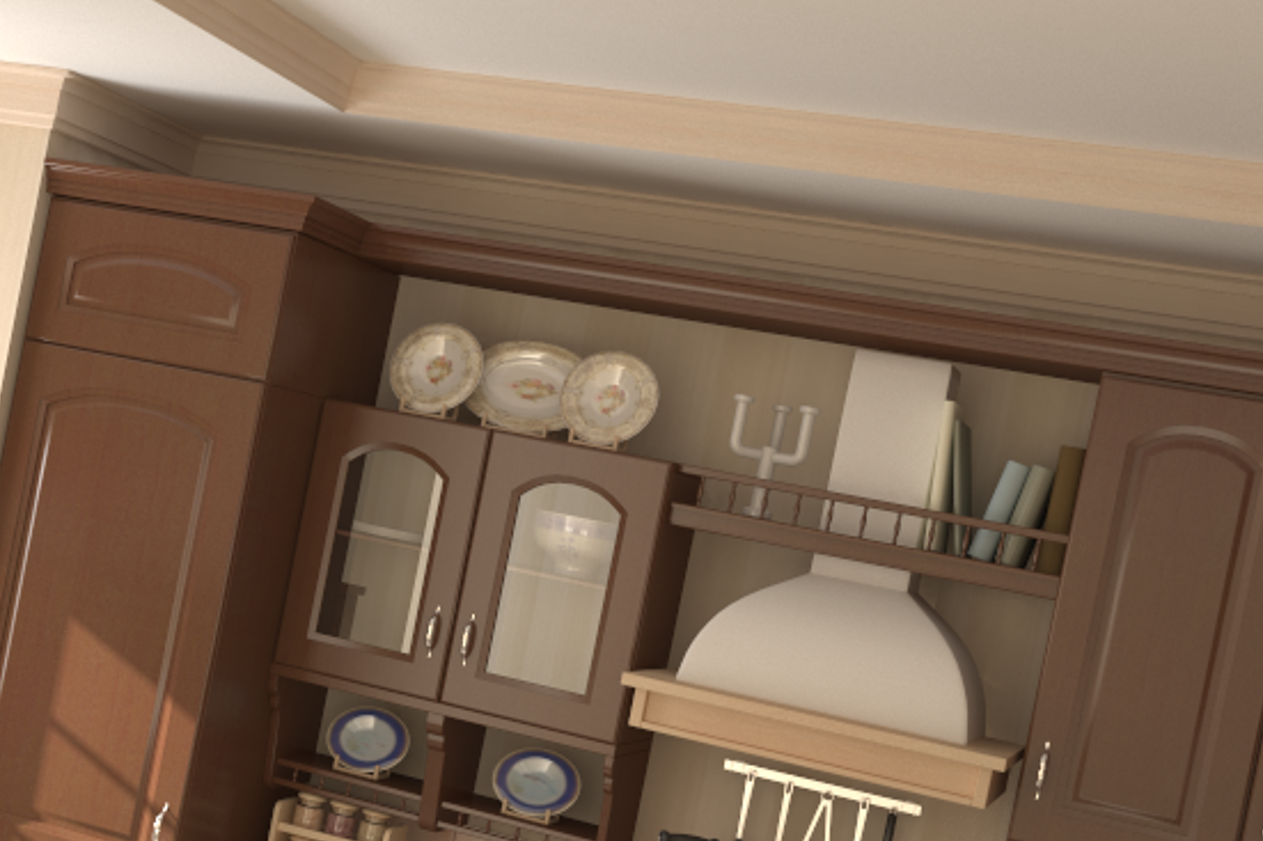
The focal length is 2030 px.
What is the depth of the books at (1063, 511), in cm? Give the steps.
Edge pixels: (1073, 446), (1046, 574)
Physical size ≈ 26.3 cm
Size in the image = √((1073 - 1046)² + (574 - 446)²) = 131 px
Distance = focal length · physical size / size in the image = 2030 · 26.3 / 131 = 407.5 cm
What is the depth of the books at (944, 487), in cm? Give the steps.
Edge pixels: (957, 403), (937, 551)
Physical size ≈ 30.7 cm
Size in the image = √((957 - 937)² + (551 - 403)²) = 149 px
Distance = focal length · physical size / size in the image = 2030 · 30.7 / 149 = 418.3 cm
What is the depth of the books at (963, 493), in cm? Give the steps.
Edge pixels: (960, 414), (960, 556)
Physical size ≈ 29.1 cm
Size in the image = 556 - 414 = 142 px
Distance = focal length · physical size / size in the image = 2030 · 29.1 / 142 = 416.0 cm
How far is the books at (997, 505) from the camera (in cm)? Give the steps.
Edge pixels: (1020, 463), (977, 560)
Physical size ≈ 21.6 cm
Size in the image = √((1020 - 977)² + (560 - 463)²) = 106 px
Distance = focal length · physical size / size in the image = 2030 · 21.6 / 106 = 413.7 cm
